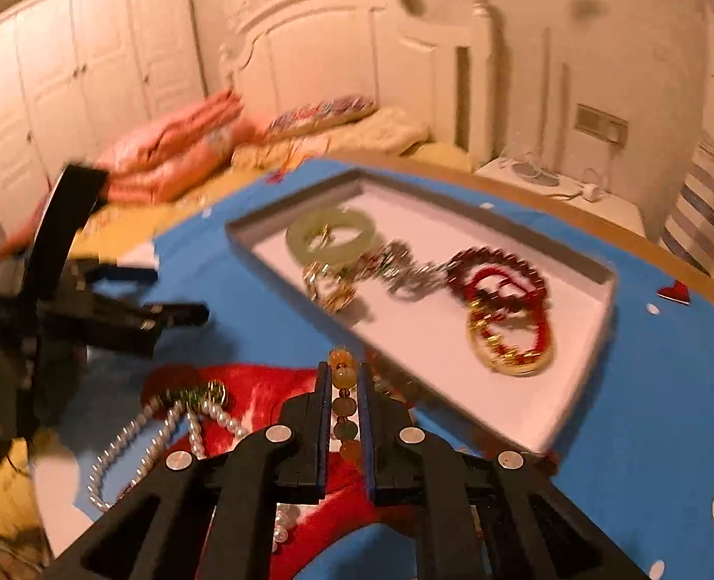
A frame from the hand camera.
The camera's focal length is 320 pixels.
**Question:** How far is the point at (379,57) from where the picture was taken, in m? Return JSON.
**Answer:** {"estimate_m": 0.922}

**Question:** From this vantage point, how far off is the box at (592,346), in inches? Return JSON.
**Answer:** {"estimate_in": 5.7}

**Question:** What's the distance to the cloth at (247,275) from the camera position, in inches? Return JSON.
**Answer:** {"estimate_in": 10.1}

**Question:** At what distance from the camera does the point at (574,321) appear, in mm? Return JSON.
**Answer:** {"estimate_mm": 188}

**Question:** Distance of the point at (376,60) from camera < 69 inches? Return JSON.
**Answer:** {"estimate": true}

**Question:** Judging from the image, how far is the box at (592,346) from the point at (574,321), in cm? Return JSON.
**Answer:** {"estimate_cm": 4.9}

